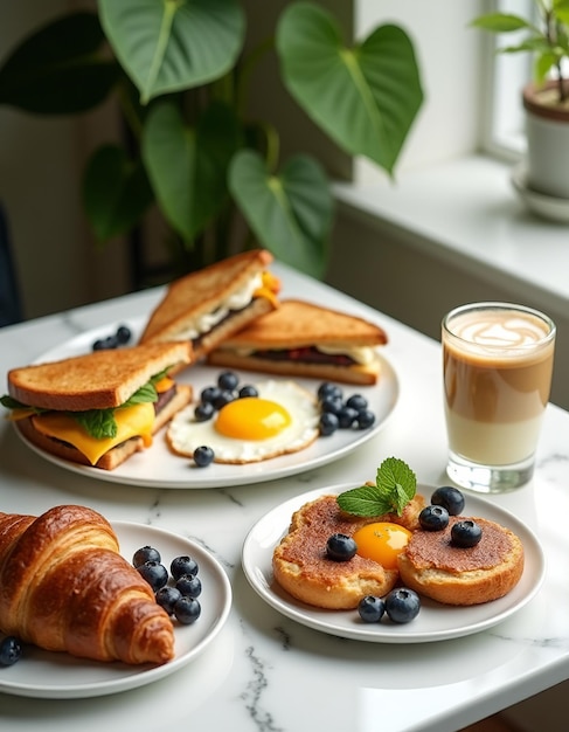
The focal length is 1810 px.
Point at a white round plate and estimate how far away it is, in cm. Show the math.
Pixel: (216, 474)
Edge pixels: (16, 432), (384, 425)
Size in pixels = √((384 - 16)² + (432 - 425)²) = 368 px
Physical size ≈ 23.0 cm
Depth = focal length × physical size / size in pixels = 1810 × 23.0 / 368 = 113.1 cm
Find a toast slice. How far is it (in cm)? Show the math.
Pixel: (305, 344)
Edge pixels: (209, 353), (382, 344)
Size in pixels = √((382 - 209)² + (353 - 344)²) = 173 px
Physical size ≈ 12.1 cm
Depth = focal length × physical size / size in pixels = 1810 × 12.1 / 173 = 126.6 cm
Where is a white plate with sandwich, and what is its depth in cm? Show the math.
Pixel: (429, 610)
Edge pixels: (244, 571), (536, 592)
Size in pixels = √((536 - 244)² + (592 - 571)²) = 293 px
Physical size ≈ 15.9 cm
Depth = focal length × physical size / size in pixels = 1810 × 15.9 / 293 = 98.2 cm
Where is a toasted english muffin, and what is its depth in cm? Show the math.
Pixel: (326, 572)
Edge pixels: (275, 575), (417, 525)
Size in pixels = √((417 - 275)² + (575 - 525)²) = 151 px
Physical size ≈ 8.3 cm
Depth = focal length × physical size / size in pixels = 1810 × 8.3 / 151 = 99.5 cm
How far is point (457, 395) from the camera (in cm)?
110.2
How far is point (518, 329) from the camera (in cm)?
110.7
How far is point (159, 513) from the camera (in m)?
1.099
